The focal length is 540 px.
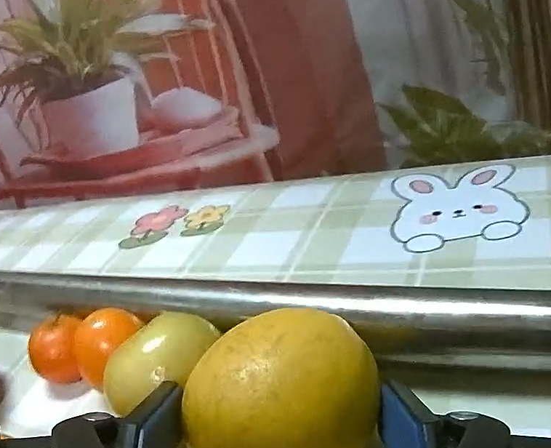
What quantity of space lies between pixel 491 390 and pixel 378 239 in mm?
119

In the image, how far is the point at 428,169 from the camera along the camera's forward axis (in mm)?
338

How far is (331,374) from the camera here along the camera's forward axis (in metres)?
0.121

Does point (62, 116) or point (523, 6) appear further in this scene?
point (62, 116)

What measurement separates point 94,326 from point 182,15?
41.2 cm

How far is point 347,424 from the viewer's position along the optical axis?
0.389 ft

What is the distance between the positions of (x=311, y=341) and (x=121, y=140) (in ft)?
1.868

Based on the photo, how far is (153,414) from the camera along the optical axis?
0.108 metres

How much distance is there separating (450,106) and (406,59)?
0.208 feet

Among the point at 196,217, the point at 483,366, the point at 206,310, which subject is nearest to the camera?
the point at 483,366

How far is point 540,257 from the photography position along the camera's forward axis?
219mm

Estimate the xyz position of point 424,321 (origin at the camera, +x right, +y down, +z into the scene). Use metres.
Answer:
(0.050, 0.032, 0.174)

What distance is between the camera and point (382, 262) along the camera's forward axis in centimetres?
25.5

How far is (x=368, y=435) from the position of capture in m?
0.126

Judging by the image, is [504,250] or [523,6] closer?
[504,250]

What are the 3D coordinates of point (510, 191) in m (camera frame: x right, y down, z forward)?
(0.126, -0.019, 0.274)

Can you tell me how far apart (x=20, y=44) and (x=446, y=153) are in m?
0.521

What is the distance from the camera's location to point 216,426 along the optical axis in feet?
0.377

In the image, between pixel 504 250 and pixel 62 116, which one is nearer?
pixel 504 250

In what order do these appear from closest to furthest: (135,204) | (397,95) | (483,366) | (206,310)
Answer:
(483,366) < (206,310) < (135,204) < (397,95)

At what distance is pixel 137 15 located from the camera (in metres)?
0.547

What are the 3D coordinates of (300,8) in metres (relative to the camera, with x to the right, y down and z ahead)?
(0.024, -0.211, 0.501)

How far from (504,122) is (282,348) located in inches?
17.73
